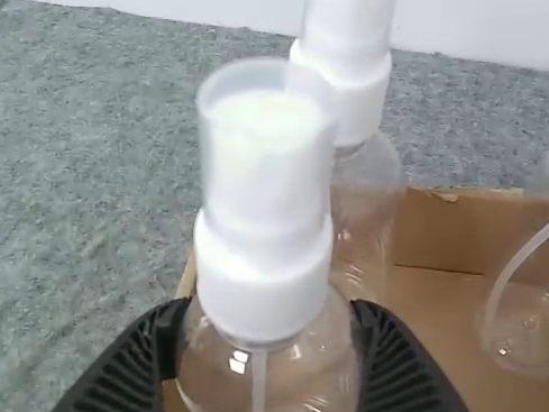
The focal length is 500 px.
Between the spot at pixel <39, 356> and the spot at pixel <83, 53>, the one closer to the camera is the spot at pixel <39, 356>.
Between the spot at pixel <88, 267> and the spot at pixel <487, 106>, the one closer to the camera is the spot at pixel <88, 267>.
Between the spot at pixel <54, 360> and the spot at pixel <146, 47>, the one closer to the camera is the spot at pixel <54, 360>.
